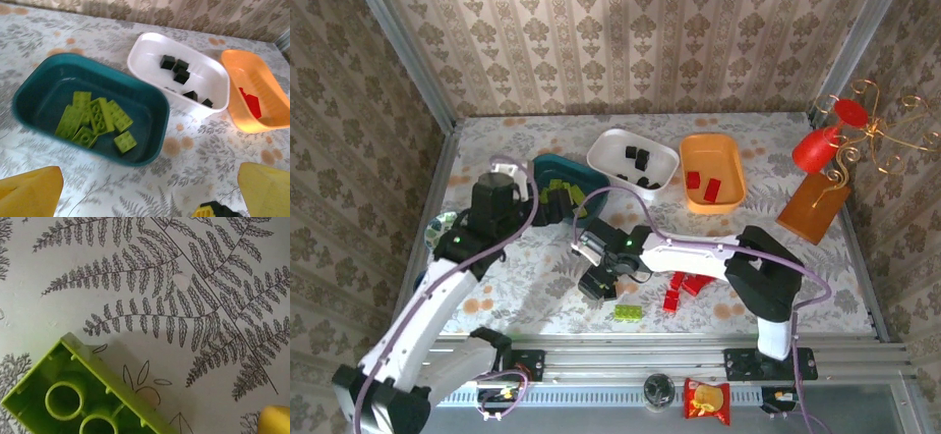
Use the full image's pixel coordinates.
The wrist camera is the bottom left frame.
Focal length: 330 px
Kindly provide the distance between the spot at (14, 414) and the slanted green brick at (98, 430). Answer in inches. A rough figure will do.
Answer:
My estimate is 1 inch.
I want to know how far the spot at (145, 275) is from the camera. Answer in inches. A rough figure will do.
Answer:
About 5 inches from the camera.
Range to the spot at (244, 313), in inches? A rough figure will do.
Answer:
I'd estimate 5 inches.
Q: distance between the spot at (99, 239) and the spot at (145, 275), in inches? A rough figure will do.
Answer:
Approximately 1 inch.
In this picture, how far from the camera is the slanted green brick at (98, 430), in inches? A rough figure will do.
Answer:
Roughly 5 inches.
